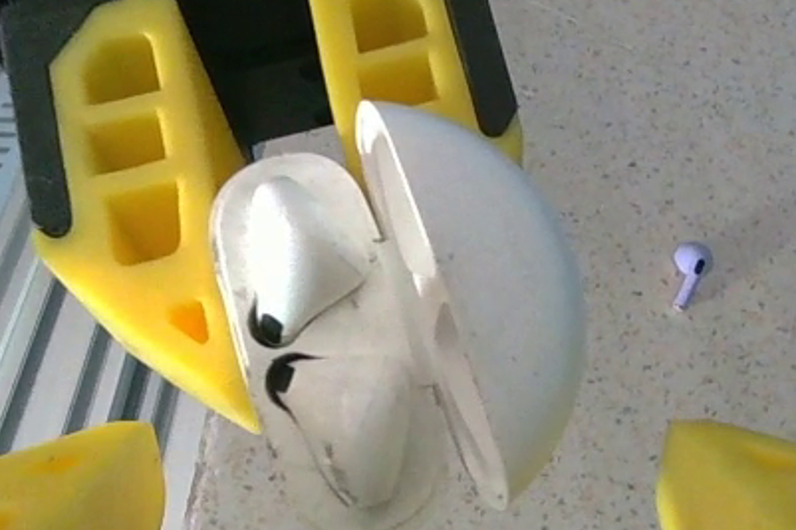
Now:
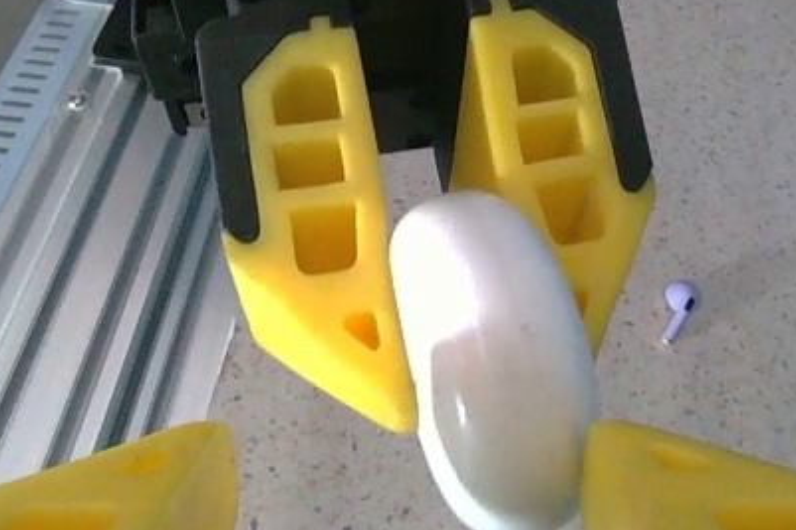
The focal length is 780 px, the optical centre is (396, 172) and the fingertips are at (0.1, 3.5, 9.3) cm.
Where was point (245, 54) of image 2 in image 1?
[52, 32]
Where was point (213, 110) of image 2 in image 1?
[19, 95]
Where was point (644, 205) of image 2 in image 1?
[511, 151]
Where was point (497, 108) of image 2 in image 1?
[335, 58]
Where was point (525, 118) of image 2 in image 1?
[367, 66]
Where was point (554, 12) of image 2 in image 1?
out of view
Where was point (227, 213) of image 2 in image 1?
[36, 207]
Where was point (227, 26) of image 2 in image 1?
[35, 4]
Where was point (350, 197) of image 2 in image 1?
[171, 175]
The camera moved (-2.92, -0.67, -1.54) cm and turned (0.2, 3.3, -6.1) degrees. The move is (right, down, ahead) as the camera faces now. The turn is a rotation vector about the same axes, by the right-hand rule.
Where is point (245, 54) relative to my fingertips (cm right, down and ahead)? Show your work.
In image 1: (52, 32)
Lens distortion: small
Corrected for the turn = (52, 32) rotated by (-0.2, -3.3, 6.1) degrees = (15, -8)
Parallax in x = 15 − 245 = -230 px
Pixels from centre = 15 − 396 = -381 px
Depth = (focal length × move right − pixels from centre × move ahead) ÷ parallax = (780 × (-2.92) − (-381) × (-1.54)) ÷ (-230) = (-2277.6 − 586.74) ÷ (-230) = -2864.34 ÷ (-230) = 12.5 cm
Right of the camera = (x − centre x) × depth ÷ focal length = (245 − 396) × 12.5 ÷ 780 = -2.4 cm
Down from the camera = (y − centre y) × depth ÷ focal length = (54 − 172) × 12.5 ÷ 780 = -1.9 cm
Offset = (right, down, depth) − fingertips = (-2.4, -1.9, 12.5) − (0.1, 3.5, 9.3) = (-2.5, -5.4, 3.2) cm
Between the fingers? no
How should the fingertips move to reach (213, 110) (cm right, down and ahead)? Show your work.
In image 1: (19, 95)
Lens distortion: small
Corrected for the turn = (19, 95) rotated by (-0.2, -3.3, 6.1) degrees = (-27, 52)
Parallax in x = -27 − 213 = -240 px
Pixels from centre = -27 − 396 = -423 px
Depth = (focal length × move right − pixels from centre × move ahead) ÷ parallax = (780 × (-2.92) − (-423) × (-1.54)) ÷ (-240) = (-2277.6 − 651.42) ÷ (-240) = -2929.02 ÷ (-240) = 12.2 cm
Right of the camera = (x − centre x) × depth ÷ focal length = (213 − 396) × 12.2 ÷ 780 = -2.9 cm
Down from the camera = (y − centre y) × depth ÷ focal length = (110 − 172) × 12.2 ÷ 780 = -1.0 cm
Offset = (right, down, depth) − fingertips = (-2.9, -1.0, 12.2) − (0.1, 3.5, 9.3) = (-3.0, -4.5, 2.9) cm
Between the fingers? no
